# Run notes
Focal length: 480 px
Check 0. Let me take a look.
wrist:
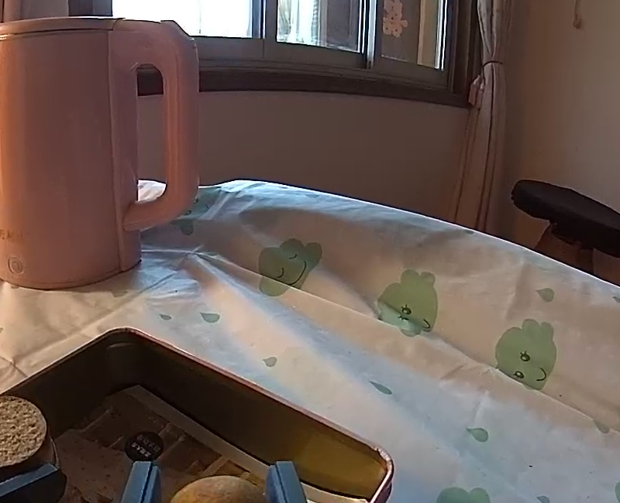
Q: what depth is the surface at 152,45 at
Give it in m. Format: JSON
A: {"estimate_m": 0.30}
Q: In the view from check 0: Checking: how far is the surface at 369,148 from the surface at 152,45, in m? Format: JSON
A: {"estimate_m": 1.50}
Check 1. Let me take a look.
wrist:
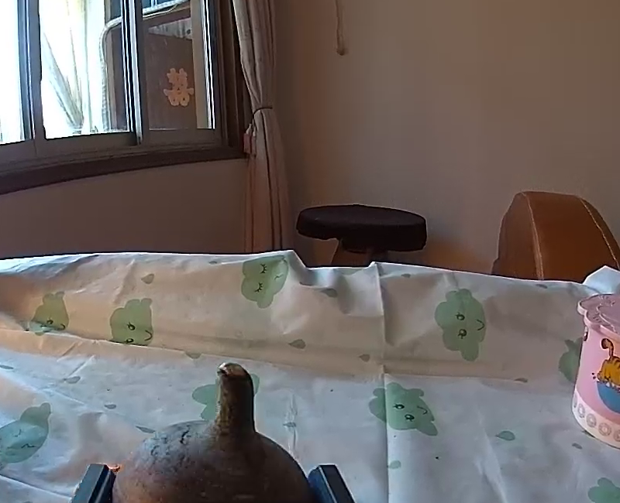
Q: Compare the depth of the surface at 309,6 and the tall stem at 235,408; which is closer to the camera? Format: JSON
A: {"estimate": "tall stem at 235,408"}
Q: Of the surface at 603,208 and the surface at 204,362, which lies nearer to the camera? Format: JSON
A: {"estimate": "surface at 204,362"}
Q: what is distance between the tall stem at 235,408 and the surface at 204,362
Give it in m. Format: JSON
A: {"estimate_m": 0.28}
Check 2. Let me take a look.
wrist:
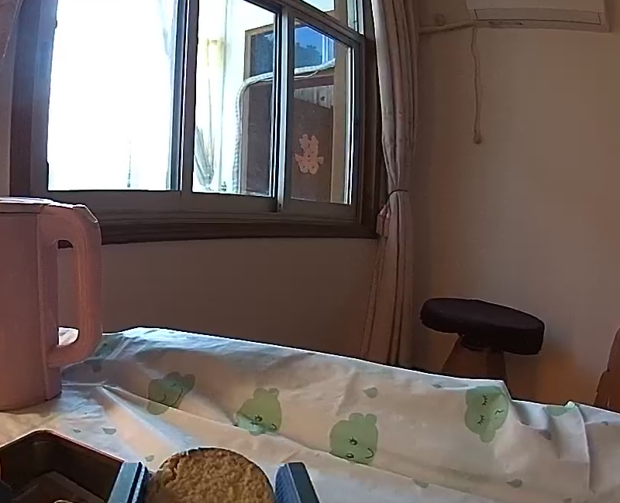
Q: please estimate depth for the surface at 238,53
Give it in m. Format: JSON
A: {"estimate_m": 1.80}
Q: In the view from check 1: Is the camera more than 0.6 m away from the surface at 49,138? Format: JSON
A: {"estimate": true}
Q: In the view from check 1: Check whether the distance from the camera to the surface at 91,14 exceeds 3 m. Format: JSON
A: {"estimate": false}
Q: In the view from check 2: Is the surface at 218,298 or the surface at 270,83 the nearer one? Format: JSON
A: {"estimate": "surface at 218,298"}
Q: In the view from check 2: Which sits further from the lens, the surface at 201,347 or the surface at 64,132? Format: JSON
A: {"estimate": "surface at 64,132"}
